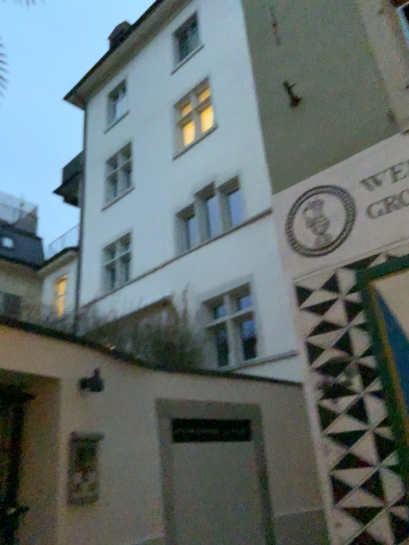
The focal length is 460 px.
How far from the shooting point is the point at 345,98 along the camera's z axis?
4406mm

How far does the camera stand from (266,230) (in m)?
4.89

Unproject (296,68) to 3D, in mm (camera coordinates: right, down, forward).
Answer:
(973, -2091, 4812)

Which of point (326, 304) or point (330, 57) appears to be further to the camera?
point (330, 57)

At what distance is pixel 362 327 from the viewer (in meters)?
3.71

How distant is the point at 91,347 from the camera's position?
4.60 m

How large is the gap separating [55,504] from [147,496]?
122 cm

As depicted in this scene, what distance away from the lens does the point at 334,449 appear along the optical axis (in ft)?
11.9

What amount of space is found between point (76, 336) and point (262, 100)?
3.15m

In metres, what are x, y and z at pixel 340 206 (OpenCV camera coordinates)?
(1.24, -0.55, 4.14)

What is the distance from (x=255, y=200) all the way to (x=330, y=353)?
187 centimetres

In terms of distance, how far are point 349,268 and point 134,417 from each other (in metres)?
2.78

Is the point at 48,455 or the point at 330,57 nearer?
the point at 48,455

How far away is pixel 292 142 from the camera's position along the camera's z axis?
473 cm

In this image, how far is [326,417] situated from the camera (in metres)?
3.76

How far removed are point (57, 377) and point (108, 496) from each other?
123cm

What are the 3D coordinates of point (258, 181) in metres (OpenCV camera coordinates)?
(0.58, -0.92, 4.92)

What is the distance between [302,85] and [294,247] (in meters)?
1.73

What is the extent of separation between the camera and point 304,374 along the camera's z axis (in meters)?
3.95

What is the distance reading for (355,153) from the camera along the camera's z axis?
418 cm
